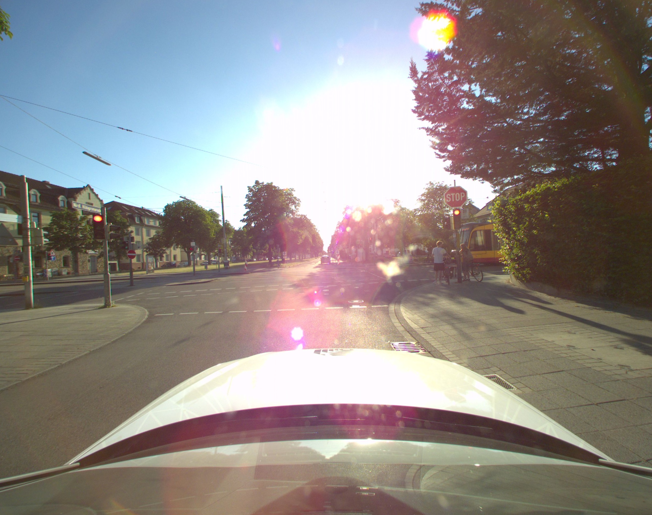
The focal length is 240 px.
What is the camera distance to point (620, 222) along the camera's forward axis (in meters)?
4.74

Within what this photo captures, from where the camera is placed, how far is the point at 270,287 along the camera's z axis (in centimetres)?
1215

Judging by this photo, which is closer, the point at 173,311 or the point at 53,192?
the point at 173,311

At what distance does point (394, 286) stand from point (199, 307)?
7693 millimetres

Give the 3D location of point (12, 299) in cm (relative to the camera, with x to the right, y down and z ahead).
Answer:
(-1569, 212, 1205)

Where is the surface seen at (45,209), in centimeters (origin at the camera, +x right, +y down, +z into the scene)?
(-4760, -765, 4078)

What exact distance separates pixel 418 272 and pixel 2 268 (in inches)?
2234

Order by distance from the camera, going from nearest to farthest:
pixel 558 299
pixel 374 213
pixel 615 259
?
pixel 615 259 → pixel 558 299 → pixel 374 213

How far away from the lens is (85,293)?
1322cm

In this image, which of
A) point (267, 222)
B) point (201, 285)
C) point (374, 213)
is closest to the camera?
point (201, 285)

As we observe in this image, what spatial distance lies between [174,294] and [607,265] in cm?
1462

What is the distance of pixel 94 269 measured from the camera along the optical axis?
162ft

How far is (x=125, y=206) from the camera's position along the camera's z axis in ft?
211

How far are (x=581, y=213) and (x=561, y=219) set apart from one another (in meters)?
0.43

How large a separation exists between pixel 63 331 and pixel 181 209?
57971 millimetres

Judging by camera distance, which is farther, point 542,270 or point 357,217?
point 357,217

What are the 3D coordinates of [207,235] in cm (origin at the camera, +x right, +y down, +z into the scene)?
(-2898, -485, 5764)

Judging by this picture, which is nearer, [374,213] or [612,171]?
[612,171]

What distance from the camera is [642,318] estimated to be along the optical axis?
4.20 metres

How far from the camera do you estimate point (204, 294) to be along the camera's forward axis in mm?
11038

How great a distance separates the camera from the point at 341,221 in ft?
164

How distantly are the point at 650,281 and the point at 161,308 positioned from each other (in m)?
12.0

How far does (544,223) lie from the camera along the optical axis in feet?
20.6
